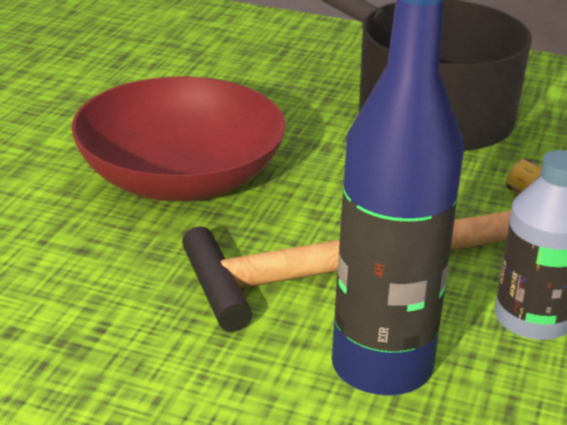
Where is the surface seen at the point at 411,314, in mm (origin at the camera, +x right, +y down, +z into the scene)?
(87, 69, 726)

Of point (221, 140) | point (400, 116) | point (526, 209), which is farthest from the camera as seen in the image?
point (221, 140)

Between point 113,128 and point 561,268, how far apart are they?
45.9 cm

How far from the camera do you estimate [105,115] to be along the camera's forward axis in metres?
1.031

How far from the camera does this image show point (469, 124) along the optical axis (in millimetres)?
1051

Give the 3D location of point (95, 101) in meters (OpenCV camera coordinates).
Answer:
(-0.179, -0.106, 1.019)

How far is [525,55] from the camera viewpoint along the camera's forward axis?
105.3 cm

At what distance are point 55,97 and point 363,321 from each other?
54.0 cm

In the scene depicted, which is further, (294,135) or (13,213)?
(294,135)

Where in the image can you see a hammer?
(293, 264)

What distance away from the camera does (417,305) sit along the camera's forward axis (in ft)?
2.374

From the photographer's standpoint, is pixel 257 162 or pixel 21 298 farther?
pixel 257 162

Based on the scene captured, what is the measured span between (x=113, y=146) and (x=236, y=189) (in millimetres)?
129

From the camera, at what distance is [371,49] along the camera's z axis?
1059mm

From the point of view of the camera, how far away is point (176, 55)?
1.240m

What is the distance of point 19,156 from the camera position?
1.034 meters

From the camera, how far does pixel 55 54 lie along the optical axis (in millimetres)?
1232

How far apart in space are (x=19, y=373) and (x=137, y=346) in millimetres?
87
